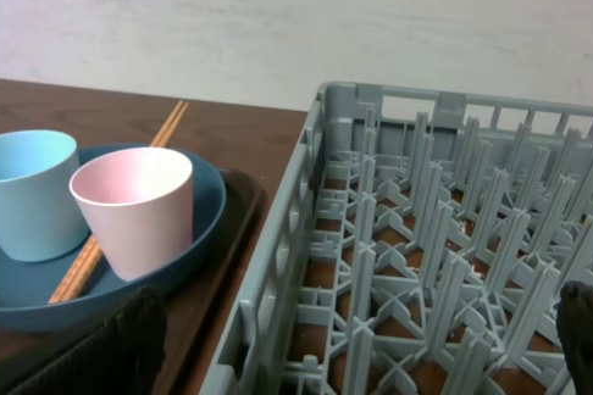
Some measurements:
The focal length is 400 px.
gripper to the large round blue plate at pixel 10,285: go left or go right?

left

How far apart are the fingertips and the pink cup at pixel 132,187?

around 272mm

Give me the fingertip distance to the light blue cup at pixel 21,162.

around 342mm

How far to go forward till I'm level with the large round blue plate?

around 152mm

